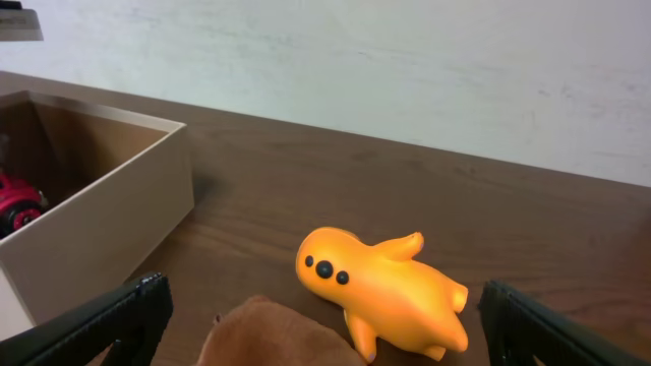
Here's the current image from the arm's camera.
Of the red toy @ (23, 202) and the orange toy @ (399, 298), the object located farther from the end-effector's fingertips is the red toy.
For the red toy @ (23, 202) to get to the brown soft toy @ (262, 336), it must be dragged across the image to the right.
toward the red toy @ (23, 202), the camera-relative depth direction for the brown soft toy @ (262, 336): farther
Toward the red toy @ (23, 202), the brown soft toy @ (262, 336) must move in the image in this vertical direction: up.
